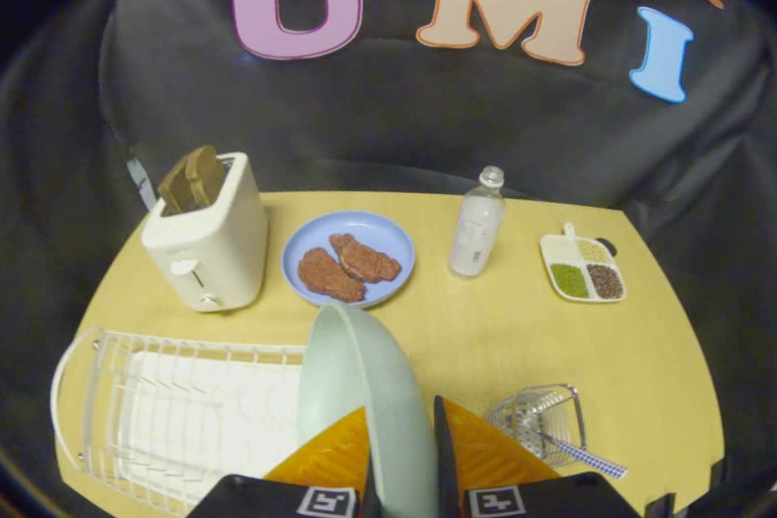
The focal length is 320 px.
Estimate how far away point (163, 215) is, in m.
0.31
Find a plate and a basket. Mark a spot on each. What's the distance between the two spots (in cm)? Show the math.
Plate: pixel (372, 229), depth ≈ 52.0 cm
Basket: pixel (192, 402), depth ≈ 30.6 cm
Gap across the image ≈ 34.4 cm
Depth gap = 52.0 - 30.6 = 21.4 cm
Total distance = √(gap across the image² + depth gap²) = √(34.4² + 21.4²) = 40.5 cm
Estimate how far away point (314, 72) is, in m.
0.49
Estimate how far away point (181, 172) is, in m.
0.32
